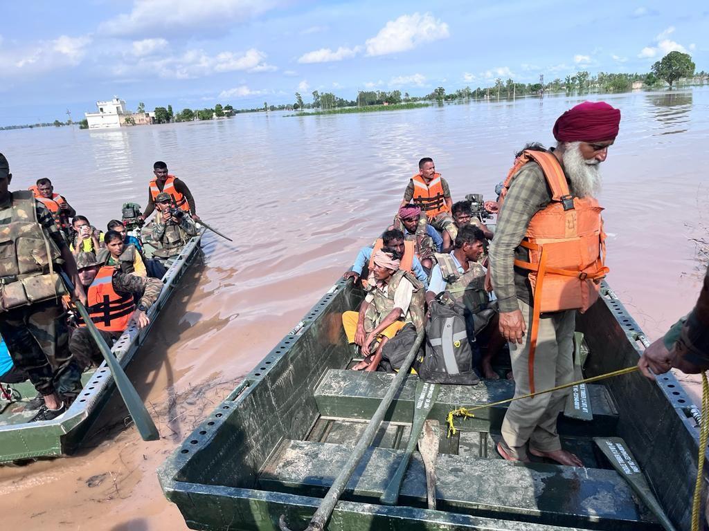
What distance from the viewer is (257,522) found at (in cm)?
168

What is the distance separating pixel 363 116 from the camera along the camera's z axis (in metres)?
57.8

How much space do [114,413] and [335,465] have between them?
2.53 meters

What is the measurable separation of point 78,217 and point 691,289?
28.2ft

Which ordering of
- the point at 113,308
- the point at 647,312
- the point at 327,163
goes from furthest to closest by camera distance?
the point at 327,163 > the point at 647,312 > the point at 113,308

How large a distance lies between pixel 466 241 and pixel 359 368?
1.34 meters

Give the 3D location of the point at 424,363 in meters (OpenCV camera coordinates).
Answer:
(0.48, 0.68, 3.08)

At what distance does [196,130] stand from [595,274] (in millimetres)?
54183

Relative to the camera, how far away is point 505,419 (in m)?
2.45

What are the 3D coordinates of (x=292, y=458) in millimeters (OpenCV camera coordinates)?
(-359, 1118, 2562)

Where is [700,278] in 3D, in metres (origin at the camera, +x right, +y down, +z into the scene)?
(4.62, 0.17, 5.91)

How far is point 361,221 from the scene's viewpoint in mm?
9984

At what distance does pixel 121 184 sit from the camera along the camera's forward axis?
1630 centimetres

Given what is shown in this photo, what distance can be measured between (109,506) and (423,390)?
225 cm

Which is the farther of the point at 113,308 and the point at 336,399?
the point at 113,308

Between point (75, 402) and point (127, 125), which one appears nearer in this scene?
point (75, 402)

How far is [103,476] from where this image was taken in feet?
10.6

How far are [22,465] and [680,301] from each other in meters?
6.85

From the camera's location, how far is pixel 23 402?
12.4 feet

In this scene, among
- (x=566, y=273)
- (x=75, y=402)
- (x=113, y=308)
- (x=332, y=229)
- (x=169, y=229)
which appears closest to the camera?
(x=566, y=273)

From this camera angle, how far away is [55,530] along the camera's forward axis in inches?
110

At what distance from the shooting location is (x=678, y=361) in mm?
1222

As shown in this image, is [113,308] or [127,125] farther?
[127,125]
